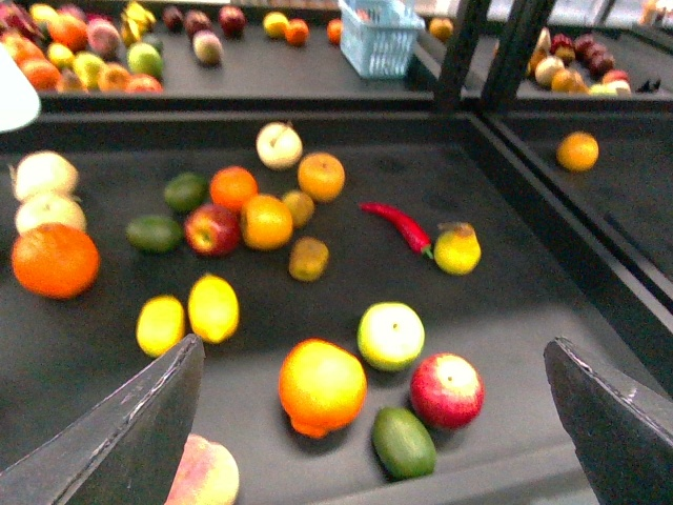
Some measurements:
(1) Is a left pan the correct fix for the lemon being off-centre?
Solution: yes
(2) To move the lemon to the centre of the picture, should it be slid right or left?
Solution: right
